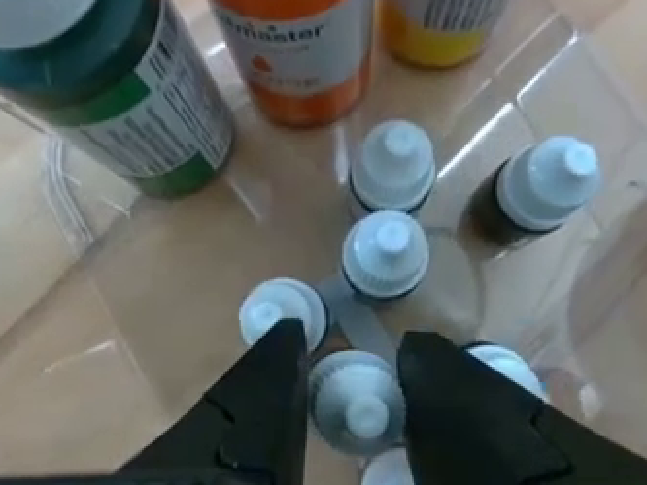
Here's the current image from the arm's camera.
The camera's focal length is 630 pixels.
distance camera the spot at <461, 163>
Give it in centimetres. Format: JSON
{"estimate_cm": 17.0}
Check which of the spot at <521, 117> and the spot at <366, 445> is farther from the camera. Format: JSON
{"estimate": "spot at <521, 117>"}
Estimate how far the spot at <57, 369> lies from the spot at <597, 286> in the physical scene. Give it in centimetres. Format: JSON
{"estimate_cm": 14.4}
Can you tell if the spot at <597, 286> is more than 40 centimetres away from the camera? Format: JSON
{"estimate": false}
